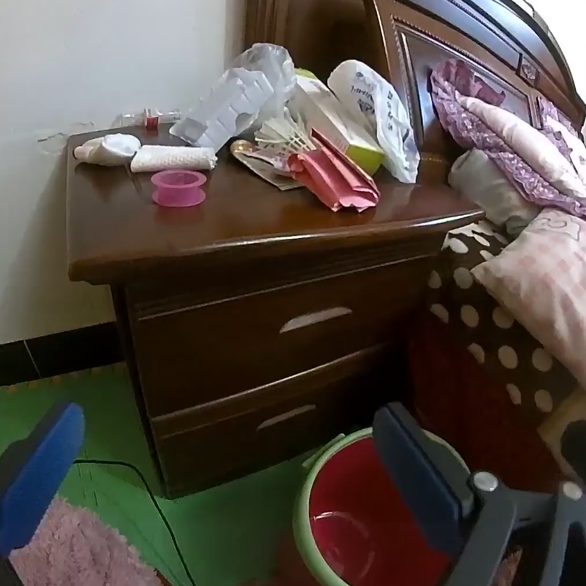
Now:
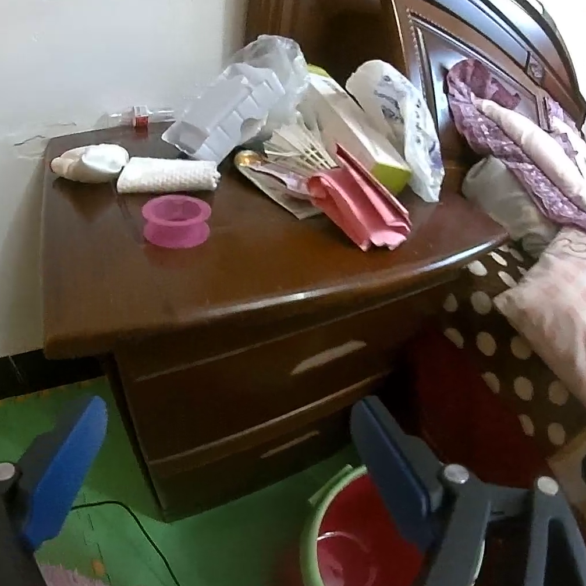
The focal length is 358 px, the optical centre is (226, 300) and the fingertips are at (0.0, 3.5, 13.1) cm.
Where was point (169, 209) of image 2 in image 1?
[172, 178]
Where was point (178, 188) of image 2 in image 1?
[182, 167]
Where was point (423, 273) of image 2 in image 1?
[390, 230]
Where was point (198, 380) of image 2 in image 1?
[197, 328]
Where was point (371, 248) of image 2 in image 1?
[341, 210]
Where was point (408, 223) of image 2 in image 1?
[375, 190]
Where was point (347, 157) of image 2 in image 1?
[320, 138]
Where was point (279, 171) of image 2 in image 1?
[267, 156]
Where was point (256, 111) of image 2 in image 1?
[248, 107]
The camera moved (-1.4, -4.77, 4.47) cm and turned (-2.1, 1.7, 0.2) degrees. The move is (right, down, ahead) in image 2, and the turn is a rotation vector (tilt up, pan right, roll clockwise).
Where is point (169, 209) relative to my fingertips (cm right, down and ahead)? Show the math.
Same point in image 1: (172, 178)
Lens distortion: too large to triangulate
Depth by eye ≈ 22.9 cm
Right of the camera ≈ -3.7 cm
Down from the camera ≈ -6.0 cm
Offset = (right, down, depth) - fingertips = (-3.7, -6.0, 22.9) - (0.0, 3.5, 13.1) = (-3.7, -9.5, 9.8) cm
Would closing now pinch that exact spot? no
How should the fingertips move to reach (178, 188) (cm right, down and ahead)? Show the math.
Same point in image 1: (182, 167)
Lens distortion: too large to triangulate
Depth by eye ≈ 27.1 cm
Right of the camera ≈ -3.7 cm
Down from the camera ≈ -8.8 cm
Offset = (right, down, depth) - fingertips = (-3.7, -8.8, 27.1) - (0.0, 3.5, 13.1) = (-3.7, -12.3, 14.0) cm
Would closing now pinch that exact spot? no
